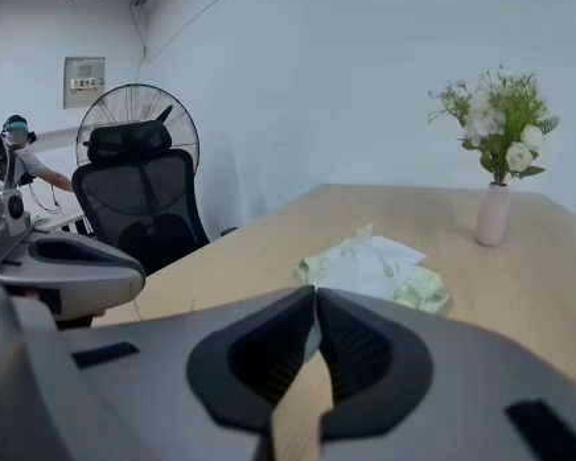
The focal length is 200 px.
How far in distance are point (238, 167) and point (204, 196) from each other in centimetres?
57.0

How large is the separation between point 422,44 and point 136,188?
129.9cm

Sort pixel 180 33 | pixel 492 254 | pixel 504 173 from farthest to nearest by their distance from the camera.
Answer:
pixel 180 33, pixel 492 254, pixel 504 173

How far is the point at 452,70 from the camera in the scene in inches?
17.15

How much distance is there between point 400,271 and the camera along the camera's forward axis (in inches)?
8.27

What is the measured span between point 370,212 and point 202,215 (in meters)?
1.660

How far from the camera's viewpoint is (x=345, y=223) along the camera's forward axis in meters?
0.498

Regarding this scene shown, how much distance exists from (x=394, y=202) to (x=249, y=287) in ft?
1.659

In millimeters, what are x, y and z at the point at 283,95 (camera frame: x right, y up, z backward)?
(-45, 691, -893)

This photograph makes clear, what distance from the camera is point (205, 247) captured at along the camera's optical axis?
1.581 ft

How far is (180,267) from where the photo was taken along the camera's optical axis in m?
0.408

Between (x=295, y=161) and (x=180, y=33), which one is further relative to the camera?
(x=180, y=33)

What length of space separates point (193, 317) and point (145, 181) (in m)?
0.922

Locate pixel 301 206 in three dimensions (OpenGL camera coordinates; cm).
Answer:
(4.6, 8.0, -67.5)

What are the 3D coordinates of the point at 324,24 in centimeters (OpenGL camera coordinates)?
(12.9, 93.8, -61.2)

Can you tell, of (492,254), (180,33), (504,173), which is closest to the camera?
(504,173)

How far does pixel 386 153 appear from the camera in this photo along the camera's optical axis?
0.735 metres

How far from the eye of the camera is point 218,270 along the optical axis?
0.388m

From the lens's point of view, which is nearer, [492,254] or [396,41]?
[492,254]

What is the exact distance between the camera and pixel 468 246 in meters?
0.303

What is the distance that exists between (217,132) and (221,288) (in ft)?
4.220

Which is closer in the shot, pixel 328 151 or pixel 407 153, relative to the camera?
pixel 407 153

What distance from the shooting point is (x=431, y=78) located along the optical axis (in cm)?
49.6
